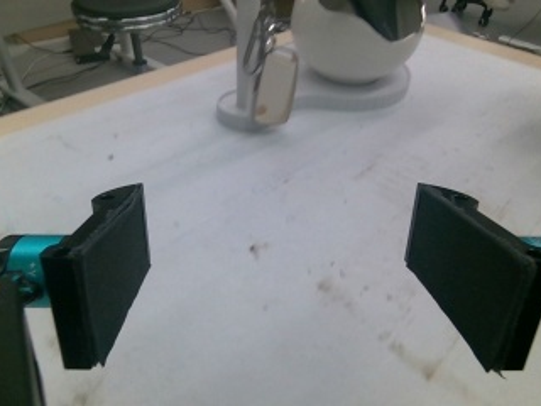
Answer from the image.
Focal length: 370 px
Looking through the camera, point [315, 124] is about 36.5 cm away.
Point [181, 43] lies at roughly 213.3 cm from the camera.
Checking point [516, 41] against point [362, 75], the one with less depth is point [362, 75].
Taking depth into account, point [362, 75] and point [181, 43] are 203.1 cm apart.
